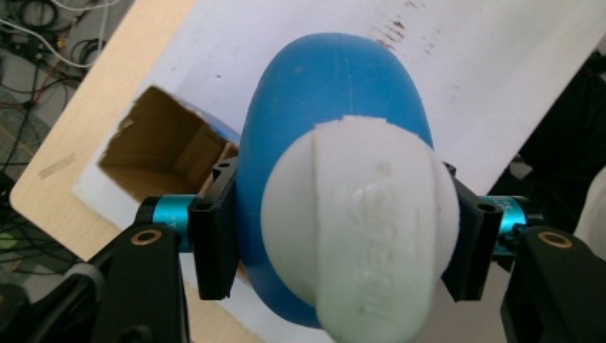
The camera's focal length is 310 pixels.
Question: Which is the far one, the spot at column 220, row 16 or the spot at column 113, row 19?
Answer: the spot at column 113, row 19

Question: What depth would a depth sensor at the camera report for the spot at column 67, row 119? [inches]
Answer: 18.8 inches

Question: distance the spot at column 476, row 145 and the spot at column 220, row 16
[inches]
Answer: 16.3 inches

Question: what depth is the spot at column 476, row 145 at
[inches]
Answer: 17.1 inches

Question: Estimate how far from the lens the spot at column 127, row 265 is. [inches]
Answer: 2.3 inches

